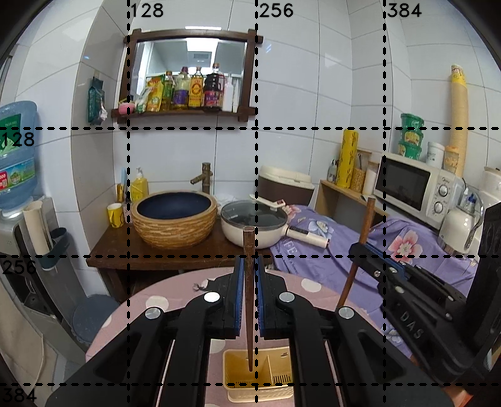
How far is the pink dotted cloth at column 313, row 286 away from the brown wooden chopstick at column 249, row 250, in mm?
approximately 566 millimeters
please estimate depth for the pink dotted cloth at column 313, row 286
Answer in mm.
approximately 588 millimeters
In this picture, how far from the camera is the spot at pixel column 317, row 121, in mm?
approximately 1071 millimeters
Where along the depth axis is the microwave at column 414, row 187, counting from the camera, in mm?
approximately 644 millimeters
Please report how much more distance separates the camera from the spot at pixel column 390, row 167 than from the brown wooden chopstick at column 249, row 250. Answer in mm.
approximately 652 millimeters
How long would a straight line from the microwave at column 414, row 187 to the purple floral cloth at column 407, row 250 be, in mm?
approximately 300 millimeters
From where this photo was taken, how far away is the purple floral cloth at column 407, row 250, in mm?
approximately 573 millimeters
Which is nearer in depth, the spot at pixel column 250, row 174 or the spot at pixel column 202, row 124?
the spot at pixel column 202, row 124
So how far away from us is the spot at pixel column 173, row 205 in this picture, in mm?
approximately 920 millimeters
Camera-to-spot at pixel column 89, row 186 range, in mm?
approximately 624 millimeters
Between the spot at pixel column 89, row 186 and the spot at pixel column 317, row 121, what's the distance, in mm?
approximately 1298 millimeters
